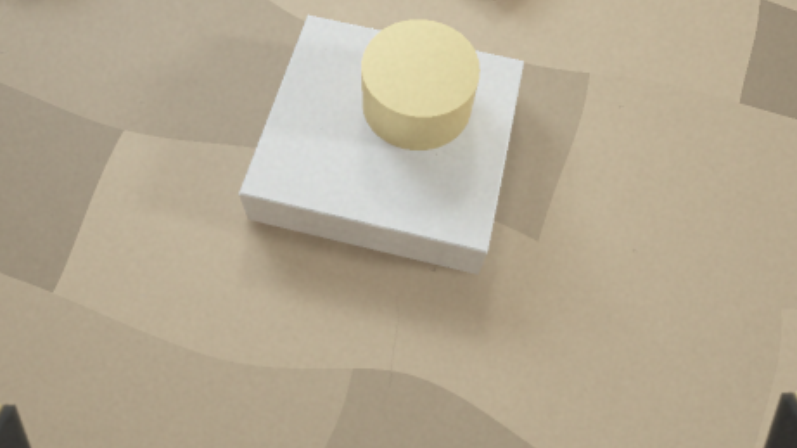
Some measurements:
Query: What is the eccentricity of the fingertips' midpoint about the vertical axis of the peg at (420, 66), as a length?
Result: 10 centimeters
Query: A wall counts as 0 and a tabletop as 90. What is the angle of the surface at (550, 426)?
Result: 90°
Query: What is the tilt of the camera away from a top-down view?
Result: 24°
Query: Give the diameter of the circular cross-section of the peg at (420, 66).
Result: 3 centimeters
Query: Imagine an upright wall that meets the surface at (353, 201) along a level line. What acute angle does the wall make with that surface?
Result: 90°
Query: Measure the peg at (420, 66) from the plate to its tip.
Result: 2 centimeters
